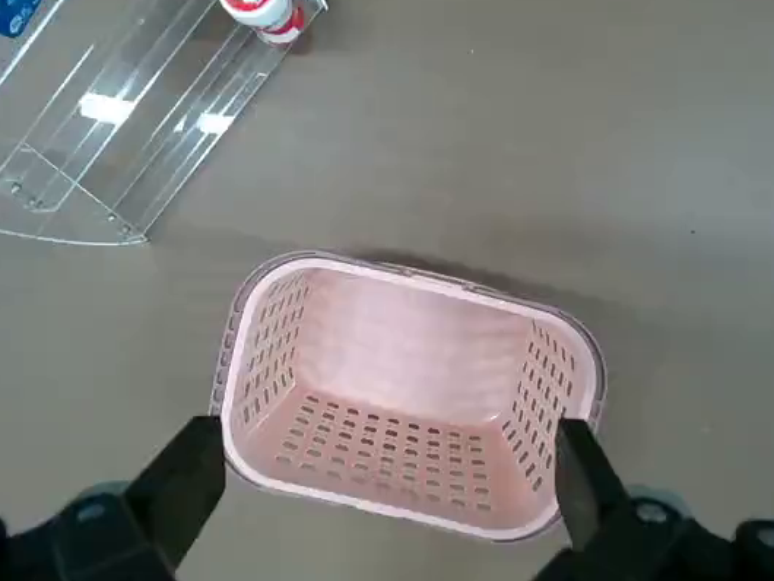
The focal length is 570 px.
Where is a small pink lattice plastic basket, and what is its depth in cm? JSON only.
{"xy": [399, 391], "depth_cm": 61.2}
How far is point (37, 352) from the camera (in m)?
0.62
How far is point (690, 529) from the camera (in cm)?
9.6
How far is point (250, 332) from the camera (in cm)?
44.3
